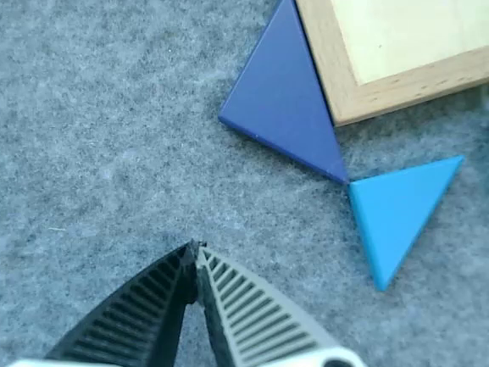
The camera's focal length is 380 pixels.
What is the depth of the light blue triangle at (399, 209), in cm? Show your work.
Actual size: about 2.3 cm
Endpoints: (354, 182), (425, 225)
Size in the image = sqrt((425 - 354)^2 + (225 - 182)^2) = 83 px
Distance = focal length * actual size / size in the image = 380 * 2.3 / 83 = 10.5 cm
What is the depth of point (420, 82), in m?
0.115
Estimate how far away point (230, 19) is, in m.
0.136
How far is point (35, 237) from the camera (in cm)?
14.4
